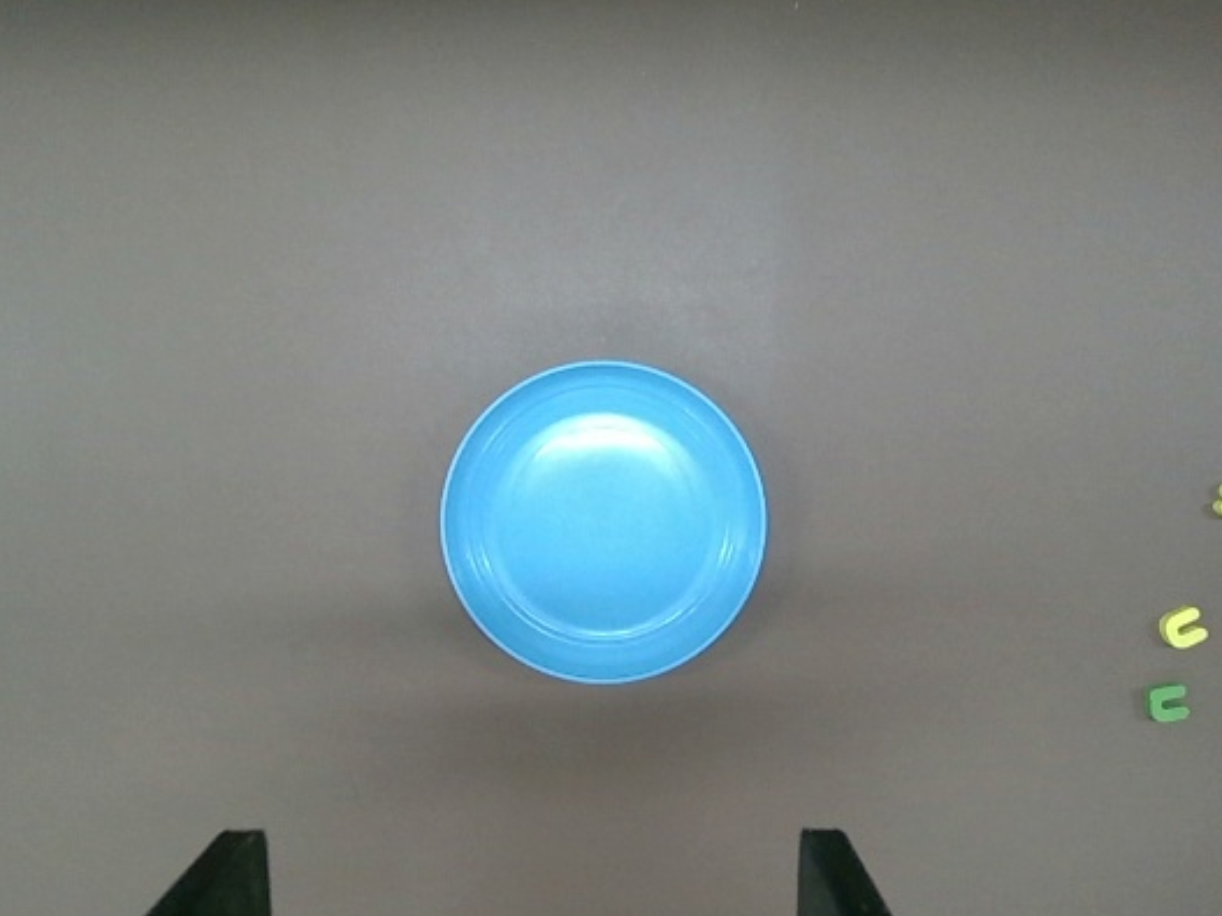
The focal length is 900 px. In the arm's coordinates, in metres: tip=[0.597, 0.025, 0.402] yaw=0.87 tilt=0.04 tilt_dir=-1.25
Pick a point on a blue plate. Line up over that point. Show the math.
Blue plate: at (606, 522)
Where the gripper would land: (590, 530)
Gap right in the picture ≈ 0.010 m
Gap up in the picture ≈ 0.005 m
Picture right, in the arm's axes = (cos(yaw), sin(yaw)) = (cos(0.87), sin(0.87)) = (0.645, 0.764)
Picture up, in the arm's axes = (-sin(yaw), cos(yaw)) = (-0.764, 0.645)
Move = gap right × picture right + gap up × picture up = 0.010 × (0.645, 0.764) + 0.005 × (-0.764, 0.645) = (0.003, 0.011) m
New position = tip + move = (0.597, 0.025) + (0.003, 0.011) = (0.600, 0.036) m
Length of the move = √(0.003² + 0.011²) = 0.011 m
Lined up before the move (within 0.02 m)? 0.011 < 0.02, so yes
